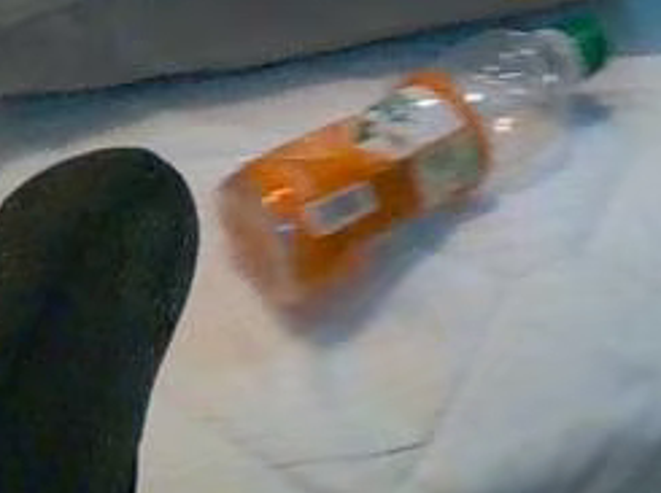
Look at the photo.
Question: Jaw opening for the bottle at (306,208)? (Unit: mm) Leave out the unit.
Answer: 46

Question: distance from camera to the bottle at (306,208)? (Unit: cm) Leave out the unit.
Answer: 36.4

